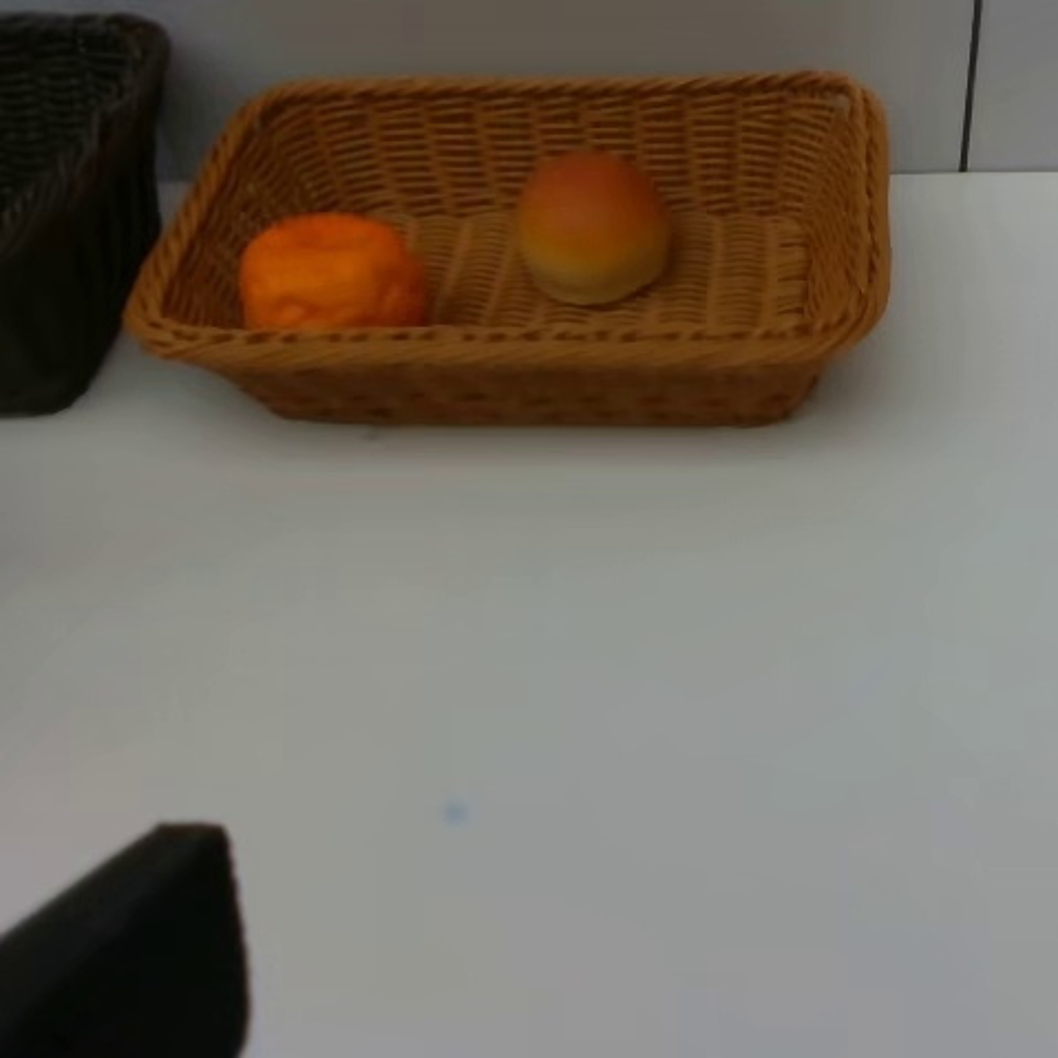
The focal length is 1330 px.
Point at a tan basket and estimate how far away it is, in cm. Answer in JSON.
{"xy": [767, 164], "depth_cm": 61.7}
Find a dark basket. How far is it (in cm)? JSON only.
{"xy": [80, 76], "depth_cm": 61.3}
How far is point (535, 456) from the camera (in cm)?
54.0
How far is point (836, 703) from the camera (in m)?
0.447
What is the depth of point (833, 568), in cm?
48.8
